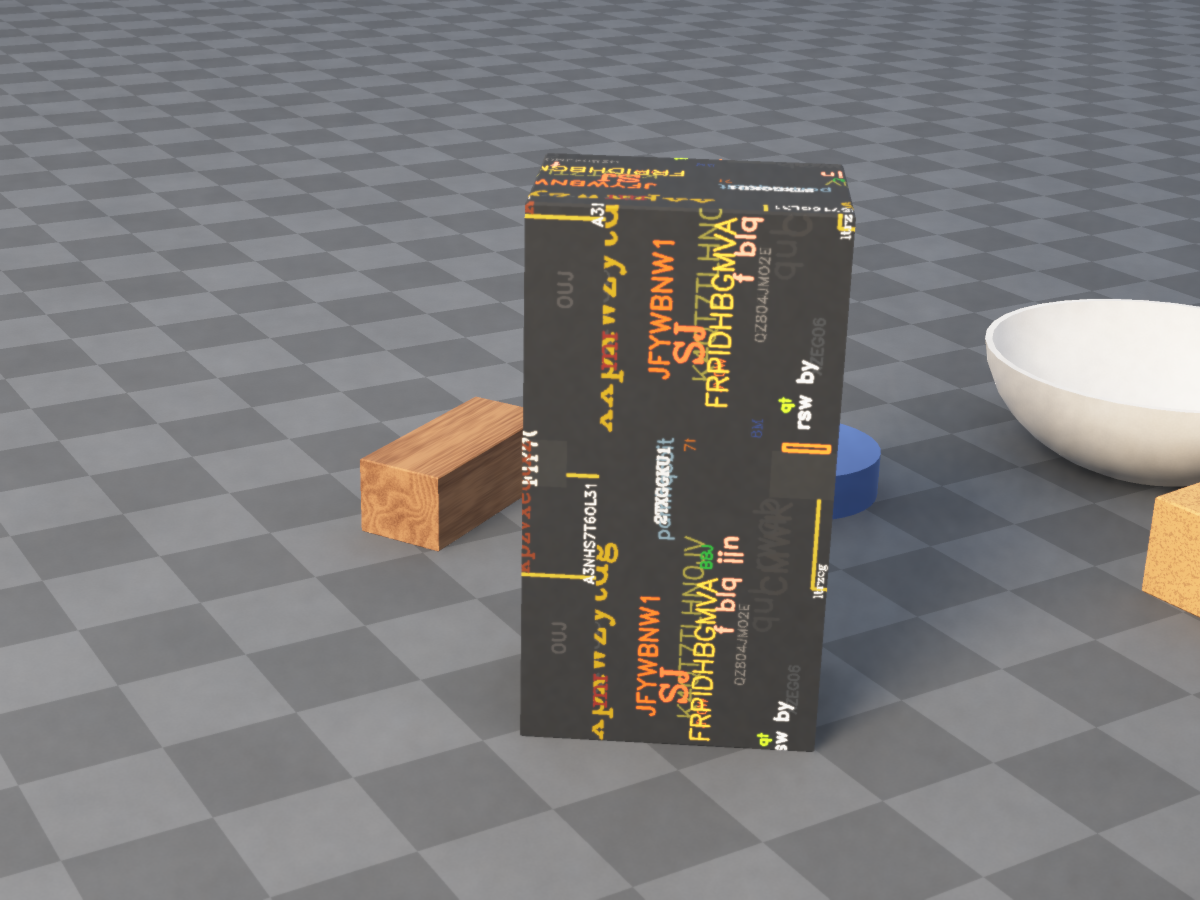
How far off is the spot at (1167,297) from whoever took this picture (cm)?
In camera coordinates, the spot at (1167,297) has a depth of 103.8 cm.
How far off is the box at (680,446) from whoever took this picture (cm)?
In camera coordinates, the box at (680,446) has a depth of 54.0 cm.
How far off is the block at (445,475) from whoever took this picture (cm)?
In camera coordinates, the block at (445,475) has a depth of 69.7 cm.
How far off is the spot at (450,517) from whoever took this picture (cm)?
In camera coordinates, the spot at (450,517) has a depth of 70.7 cm.
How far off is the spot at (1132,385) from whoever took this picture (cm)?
In camera coordinates, the spot at (1132,385) has a depth of 85.7 cm.
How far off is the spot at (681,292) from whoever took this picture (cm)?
In camera coordinates, the spot at (681,292) has a depth of 52.2 cm.
